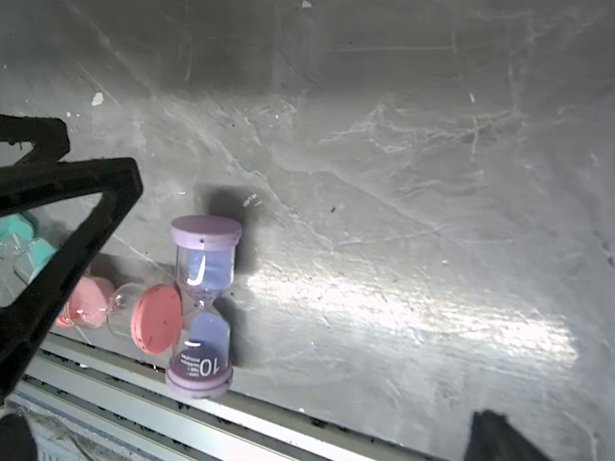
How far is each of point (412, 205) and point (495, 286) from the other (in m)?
0.052

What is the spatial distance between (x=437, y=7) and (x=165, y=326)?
0.799 feet

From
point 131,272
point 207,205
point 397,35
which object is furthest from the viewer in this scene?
point 131,272

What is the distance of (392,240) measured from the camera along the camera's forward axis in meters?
0.253

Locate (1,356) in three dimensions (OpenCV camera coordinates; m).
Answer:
(-0.087, 0.034, 0.118)

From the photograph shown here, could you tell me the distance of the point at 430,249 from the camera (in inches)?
9.70

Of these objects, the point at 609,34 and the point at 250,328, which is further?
the point at 250,328

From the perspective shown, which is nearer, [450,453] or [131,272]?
[450,453]

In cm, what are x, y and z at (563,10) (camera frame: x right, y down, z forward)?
(11.0, -9.1, 20.7)

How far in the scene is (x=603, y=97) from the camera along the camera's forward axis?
0.684 ft

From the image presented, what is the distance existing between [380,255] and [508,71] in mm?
105

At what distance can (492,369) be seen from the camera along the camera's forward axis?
24.7cm

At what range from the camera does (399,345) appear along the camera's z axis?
0.862ft

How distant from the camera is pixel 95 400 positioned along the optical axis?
0.369 m

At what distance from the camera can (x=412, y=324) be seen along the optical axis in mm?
258

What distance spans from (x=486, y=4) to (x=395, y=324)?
0.516ft

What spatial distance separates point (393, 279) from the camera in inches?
10.11

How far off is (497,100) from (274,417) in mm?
219

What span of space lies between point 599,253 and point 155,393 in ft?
0.980

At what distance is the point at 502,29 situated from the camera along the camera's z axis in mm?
216

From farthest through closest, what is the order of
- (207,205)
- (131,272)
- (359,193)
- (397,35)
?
(131,272)
(207,205)
(359,193)
(397,35)

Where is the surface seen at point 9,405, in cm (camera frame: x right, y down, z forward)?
(-29.8, 16.3, 41.6)
